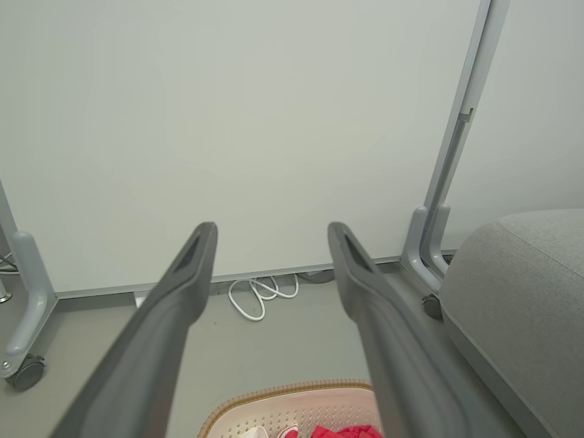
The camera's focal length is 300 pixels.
The camera's distance to pixel (437, 260) comes out to 0.907 meters.
Of the two, pixel (347, 405) and pixel (472, 112), the farther is pixel (472, 112).
Pixel (192, 17) appears at a camera distance of 0.492 meters.
The actual distance between pixel (349, 44) and pixel (347, 405) is close to 0.645 meters.
The distance separating pixel (192, 17) and pixel (437, 260) is roughly 0.873 meters.
Relative to the camera, pixel (500, 310) sits at a depth of 0.518 meters.
The camera is separated from pixel (349, 44) by 0.580 meters.
